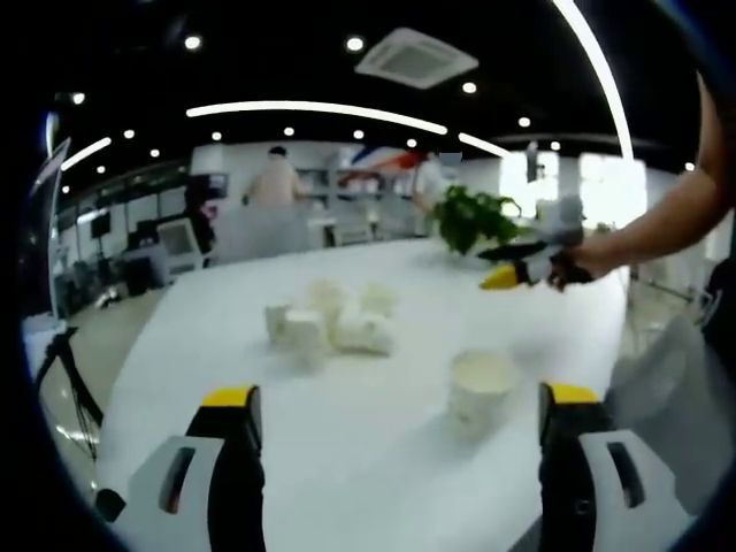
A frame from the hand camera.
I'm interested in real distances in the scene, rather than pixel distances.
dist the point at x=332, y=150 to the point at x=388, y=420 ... 18.8 feet
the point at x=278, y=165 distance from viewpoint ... 6.6 feet
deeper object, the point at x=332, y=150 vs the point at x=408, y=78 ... The point at x=332, y=150
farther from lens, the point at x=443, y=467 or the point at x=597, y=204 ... The point at x=597, y=204
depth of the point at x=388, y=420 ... 0.8 feet
